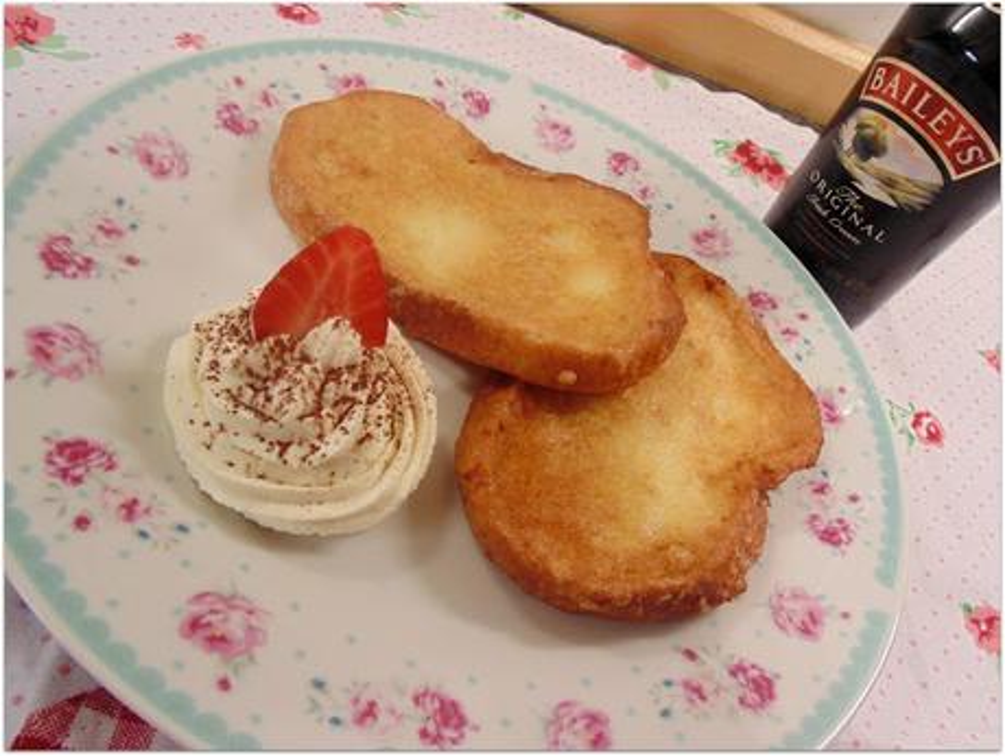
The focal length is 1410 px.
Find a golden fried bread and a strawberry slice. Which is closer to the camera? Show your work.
Golden fried bread: pixel (481, 241), depth ≈ 40.0 cm
Strawberry slice: pixel (326, 289), depth ≈ 34.0 cm
Compare the depths: 34.0 < 40.0
Closer to the camera: strawberry slice
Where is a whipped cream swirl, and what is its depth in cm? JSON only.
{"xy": [300, 420], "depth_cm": 33.6}
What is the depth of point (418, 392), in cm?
36.5
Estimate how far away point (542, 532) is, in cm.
35.1
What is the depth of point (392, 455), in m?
0.352
